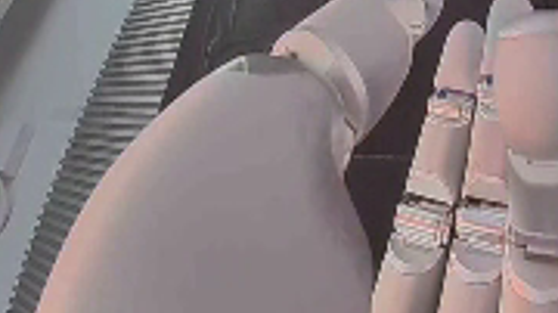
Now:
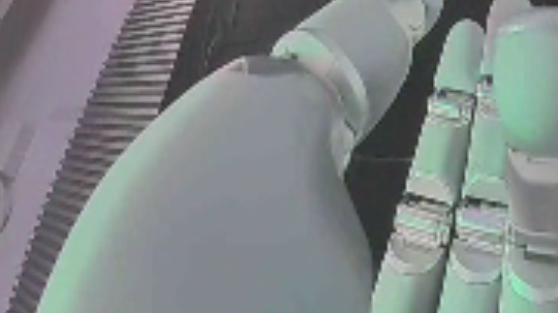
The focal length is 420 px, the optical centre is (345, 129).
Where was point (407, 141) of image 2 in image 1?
[407, 140]
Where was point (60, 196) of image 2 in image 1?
[61, 196]
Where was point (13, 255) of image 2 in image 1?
[14, 255]
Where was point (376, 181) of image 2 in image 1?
[376, 180]
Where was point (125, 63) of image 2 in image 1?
[125, 62]
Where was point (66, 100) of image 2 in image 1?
[66, 100]
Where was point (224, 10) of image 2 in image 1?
[224, 9]
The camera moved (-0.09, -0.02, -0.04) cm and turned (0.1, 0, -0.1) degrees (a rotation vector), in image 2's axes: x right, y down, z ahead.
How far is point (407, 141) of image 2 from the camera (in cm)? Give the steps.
Same point in image 1: (407, 140)
Lens distortion: small
Without the rotation = (407, 140) rotated by (-0.1, 0, 0.1) degrees = (407, 141)
Parallax in x = 407 − 407 = 0 px, too small to triangulate
Estimated depth ≈ 77.8 cm
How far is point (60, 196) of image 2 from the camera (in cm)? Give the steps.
Same point in image 1: (61, 196)
Lens distortion: too large to triangulate
Estimated depth ≈ 121.2 cm
